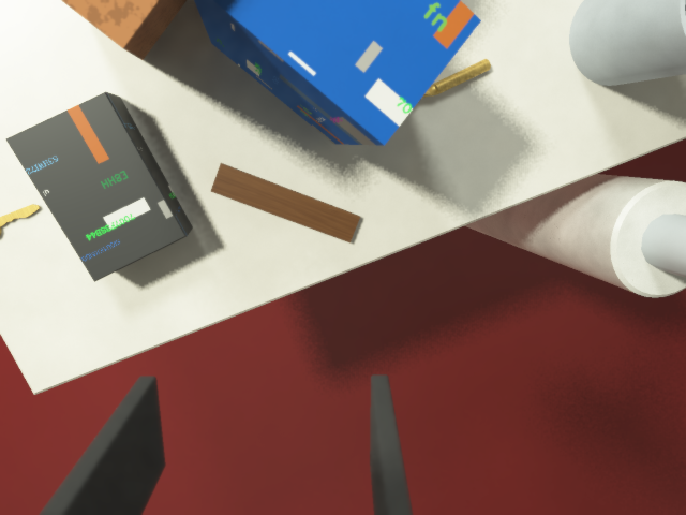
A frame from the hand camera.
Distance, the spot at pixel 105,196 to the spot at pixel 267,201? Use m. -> 0.102
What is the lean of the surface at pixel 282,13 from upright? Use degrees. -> 90
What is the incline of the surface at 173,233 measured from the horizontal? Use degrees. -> 0
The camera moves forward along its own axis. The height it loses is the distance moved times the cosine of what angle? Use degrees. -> 15
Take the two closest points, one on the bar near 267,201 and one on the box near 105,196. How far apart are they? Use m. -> 0.023
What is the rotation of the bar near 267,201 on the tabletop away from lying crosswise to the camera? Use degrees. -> 22
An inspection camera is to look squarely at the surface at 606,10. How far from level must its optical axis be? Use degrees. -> 0
